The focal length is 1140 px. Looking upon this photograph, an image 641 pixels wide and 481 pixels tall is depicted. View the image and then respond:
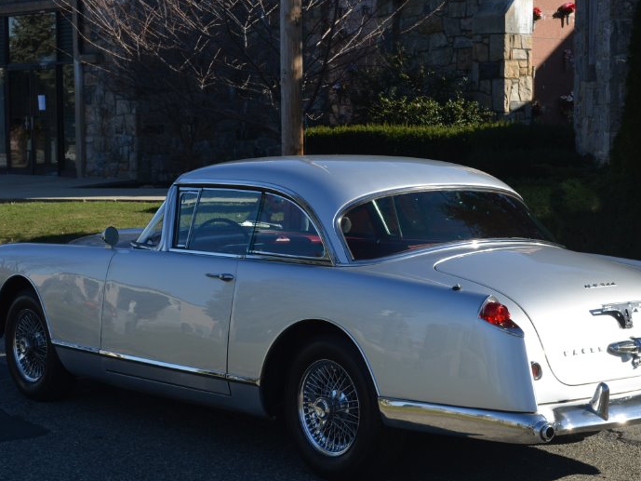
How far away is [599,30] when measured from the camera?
15895 mm

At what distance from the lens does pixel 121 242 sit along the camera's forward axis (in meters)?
7.36

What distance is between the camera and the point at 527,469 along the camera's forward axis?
19.0 ft

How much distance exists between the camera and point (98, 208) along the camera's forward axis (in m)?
18.9

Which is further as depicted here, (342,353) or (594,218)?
(594,218)

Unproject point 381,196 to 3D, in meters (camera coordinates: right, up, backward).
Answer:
(0.33, 0.23, -6.08)

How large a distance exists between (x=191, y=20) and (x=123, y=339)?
1109 centimetres

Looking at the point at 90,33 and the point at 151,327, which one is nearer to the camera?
the point at 151,327

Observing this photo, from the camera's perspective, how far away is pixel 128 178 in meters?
25.4

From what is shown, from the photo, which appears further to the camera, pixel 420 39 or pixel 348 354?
pixel 420 39

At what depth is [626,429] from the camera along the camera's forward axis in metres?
6.62

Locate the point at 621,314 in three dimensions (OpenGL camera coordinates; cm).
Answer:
(142, -35, -531)

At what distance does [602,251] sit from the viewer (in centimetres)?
1255

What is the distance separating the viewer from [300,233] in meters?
6.04

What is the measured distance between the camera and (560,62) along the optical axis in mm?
24977

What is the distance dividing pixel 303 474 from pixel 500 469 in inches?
39.5

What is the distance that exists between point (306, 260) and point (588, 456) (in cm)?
183

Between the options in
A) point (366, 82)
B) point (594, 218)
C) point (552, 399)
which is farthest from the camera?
point (366, 82)

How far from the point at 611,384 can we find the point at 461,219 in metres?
1.37

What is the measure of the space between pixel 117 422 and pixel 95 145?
20.1 m

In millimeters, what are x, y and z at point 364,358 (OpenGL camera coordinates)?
(207, -561, -5392)

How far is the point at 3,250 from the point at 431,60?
52.8ft

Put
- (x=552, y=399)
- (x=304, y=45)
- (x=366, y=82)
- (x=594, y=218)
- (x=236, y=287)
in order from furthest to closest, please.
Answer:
(x=366, y=82) → (x=304, y=45) → (x=594, y=218) → (x=236, y=287) → (x=552, y=399)
